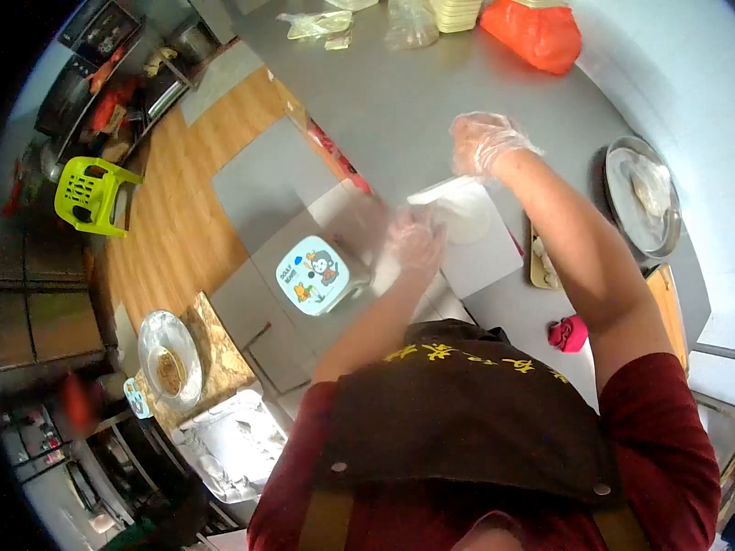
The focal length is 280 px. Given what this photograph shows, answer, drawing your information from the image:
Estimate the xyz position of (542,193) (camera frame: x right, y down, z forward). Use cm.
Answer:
(15.6, -7.8, 21.4)

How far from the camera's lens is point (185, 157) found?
1516 millimetres

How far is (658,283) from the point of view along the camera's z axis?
43.9cm

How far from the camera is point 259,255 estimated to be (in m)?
1.45

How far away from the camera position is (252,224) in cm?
146.4

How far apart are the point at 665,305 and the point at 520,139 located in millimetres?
707

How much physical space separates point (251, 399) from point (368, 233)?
868 millimetres

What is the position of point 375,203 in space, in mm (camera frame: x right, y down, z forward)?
(31, -339, 1300)

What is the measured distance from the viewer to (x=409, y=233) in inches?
18.81

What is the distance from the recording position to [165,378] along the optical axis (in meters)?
0.84

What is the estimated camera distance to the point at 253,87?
138.2 centimetres

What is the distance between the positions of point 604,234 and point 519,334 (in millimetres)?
439

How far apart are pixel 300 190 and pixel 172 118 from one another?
1.62 meters

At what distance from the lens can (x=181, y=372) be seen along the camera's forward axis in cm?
81.6

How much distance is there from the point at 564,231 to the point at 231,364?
993 mm

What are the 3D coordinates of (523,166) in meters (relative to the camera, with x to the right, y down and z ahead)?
(0.141, -0.104, 0.218)

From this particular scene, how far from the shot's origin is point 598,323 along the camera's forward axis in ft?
0.65

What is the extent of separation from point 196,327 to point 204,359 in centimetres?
12.0
